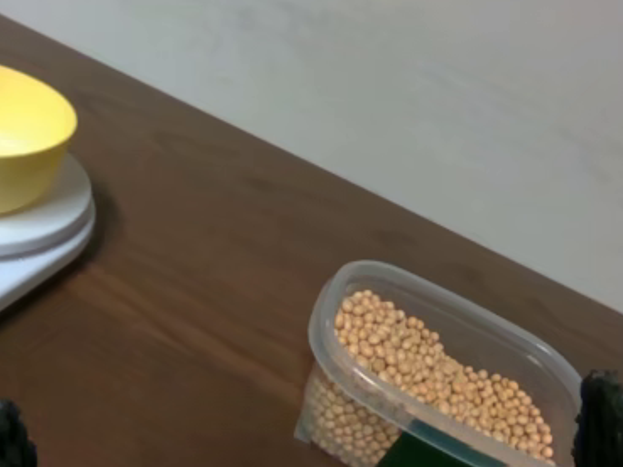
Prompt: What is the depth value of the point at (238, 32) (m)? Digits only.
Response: 0.582

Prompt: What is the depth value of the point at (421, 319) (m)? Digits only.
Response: 0.336

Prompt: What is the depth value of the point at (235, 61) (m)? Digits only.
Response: 0.595

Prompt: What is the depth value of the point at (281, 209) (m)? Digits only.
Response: 0.508

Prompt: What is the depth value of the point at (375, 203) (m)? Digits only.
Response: 0.597

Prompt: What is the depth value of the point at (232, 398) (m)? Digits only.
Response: 0.302

